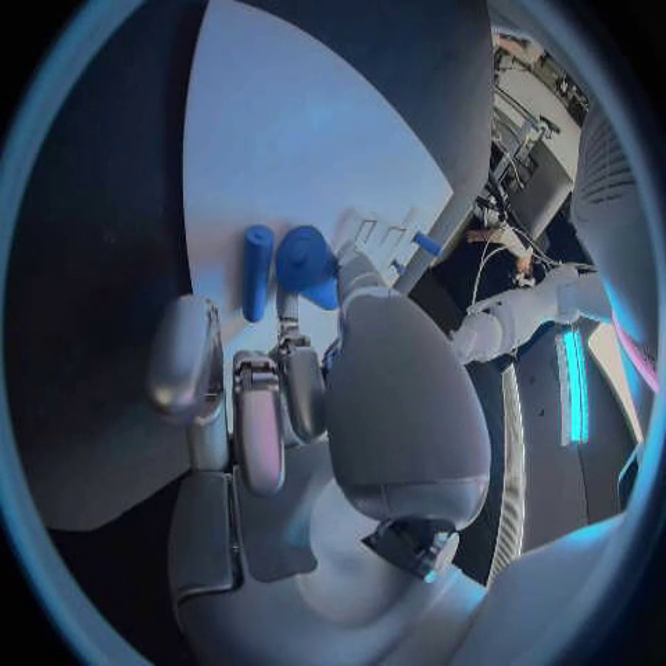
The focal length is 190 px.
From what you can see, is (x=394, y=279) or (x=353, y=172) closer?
(x=353, y=172)

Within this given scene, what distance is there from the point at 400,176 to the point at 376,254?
0.063 meters

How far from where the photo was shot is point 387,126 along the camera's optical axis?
0.296 ft

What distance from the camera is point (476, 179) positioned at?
1.064 feet

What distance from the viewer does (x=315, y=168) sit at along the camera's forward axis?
85 mm

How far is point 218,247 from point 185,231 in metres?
0.018

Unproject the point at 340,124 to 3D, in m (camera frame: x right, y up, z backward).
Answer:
(0.006, 0.085, -0.073)

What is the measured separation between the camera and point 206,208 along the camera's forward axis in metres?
0.061

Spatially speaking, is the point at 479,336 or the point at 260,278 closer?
the point at 260,278

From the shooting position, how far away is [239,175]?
62 mm

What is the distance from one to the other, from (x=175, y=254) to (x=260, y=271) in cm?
4.2

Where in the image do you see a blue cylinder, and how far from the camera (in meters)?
(255, 268), 0.085 meters

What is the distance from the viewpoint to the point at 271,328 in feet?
0.523

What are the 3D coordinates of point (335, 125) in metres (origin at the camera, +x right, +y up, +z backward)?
(0.003, 0.083, -0.073)

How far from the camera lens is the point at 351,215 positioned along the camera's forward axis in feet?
0.428

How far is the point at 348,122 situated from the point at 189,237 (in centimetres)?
9.1

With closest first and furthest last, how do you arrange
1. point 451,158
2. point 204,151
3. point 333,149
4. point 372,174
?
point 204,151
point 333,149
point 372,174
point 451,158

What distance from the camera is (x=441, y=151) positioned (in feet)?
0.487
